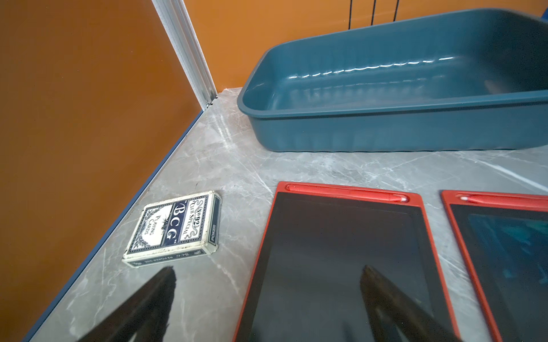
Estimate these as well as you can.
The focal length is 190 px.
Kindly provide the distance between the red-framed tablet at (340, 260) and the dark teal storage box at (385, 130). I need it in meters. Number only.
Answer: 0.131
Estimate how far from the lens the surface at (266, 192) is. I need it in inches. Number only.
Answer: 9.1
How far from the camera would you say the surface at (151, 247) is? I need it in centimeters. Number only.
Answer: 19.1
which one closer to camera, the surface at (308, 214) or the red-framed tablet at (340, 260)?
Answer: red-framed tablet at (340, 260)
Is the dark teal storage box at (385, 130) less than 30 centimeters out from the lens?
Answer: yep
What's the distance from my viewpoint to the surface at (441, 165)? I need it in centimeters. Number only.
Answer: 20.6
